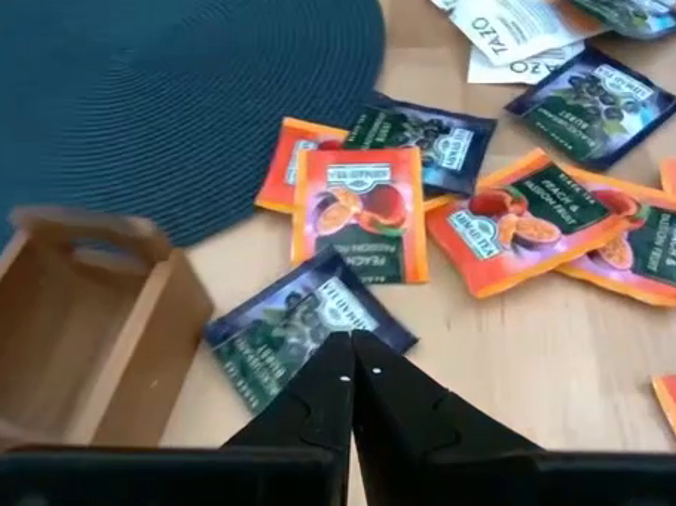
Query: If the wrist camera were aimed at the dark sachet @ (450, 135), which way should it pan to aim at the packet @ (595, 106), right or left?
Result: Right
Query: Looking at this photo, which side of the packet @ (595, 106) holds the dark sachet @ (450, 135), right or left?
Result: Left
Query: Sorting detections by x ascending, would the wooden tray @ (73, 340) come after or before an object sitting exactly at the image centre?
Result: Before
